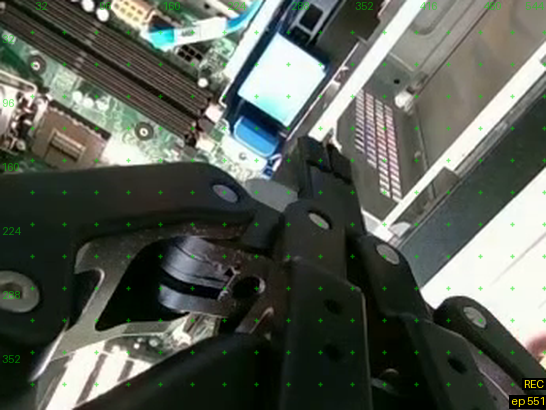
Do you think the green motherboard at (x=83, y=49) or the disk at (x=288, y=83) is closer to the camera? The disk
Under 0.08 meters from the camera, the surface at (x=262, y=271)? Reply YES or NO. NO
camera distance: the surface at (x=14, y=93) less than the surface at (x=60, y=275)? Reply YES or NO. NO
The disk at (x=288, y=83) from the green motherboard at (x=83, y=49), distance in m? Approximately 0.193 meters
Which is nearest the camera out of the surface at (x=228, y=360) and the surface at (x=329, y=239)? The surface at (x=228, y=360)
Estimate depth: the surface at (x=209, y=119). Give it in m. Approximately 0.361 meters
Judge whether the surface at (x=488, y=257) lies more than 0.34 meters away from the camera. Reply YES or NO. YES
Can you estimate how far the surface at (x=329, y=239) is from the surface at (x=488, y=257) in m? Approximately 0.338 meters
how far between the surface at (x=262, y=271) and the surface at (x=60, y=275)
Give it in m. Approximately 0.043 meters
